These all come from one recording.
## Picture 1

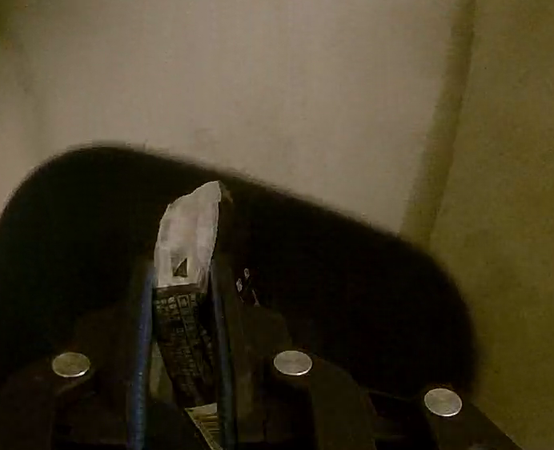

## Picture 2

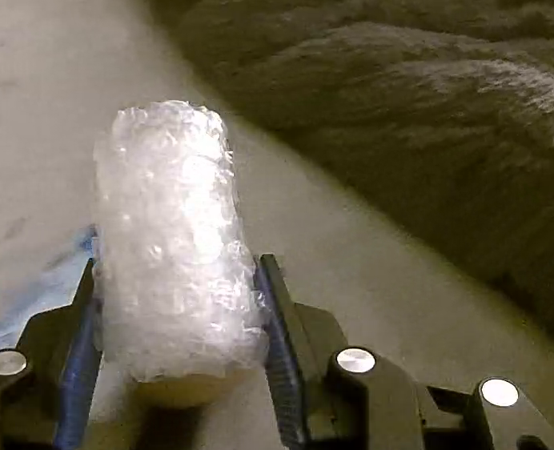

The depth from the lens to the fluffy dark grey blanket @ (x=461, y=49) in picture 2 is 22 cm.
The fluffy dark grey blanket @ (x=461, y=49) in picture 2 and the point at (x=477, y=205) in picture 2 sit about 8 cm from each other.
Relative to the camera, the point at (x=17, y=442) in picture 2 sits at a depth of 6 cm.
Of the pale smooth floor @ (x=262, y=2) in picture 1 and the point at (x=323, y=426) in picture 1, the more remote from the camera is the pale smooth floor @ (x=262, y=2) in picture 1.
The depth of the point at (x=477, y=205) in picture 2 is 19 cm.
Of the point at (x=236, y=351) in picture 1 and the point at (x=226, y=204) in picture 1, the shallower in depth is the point at (x=236, y=351) in picture 1.
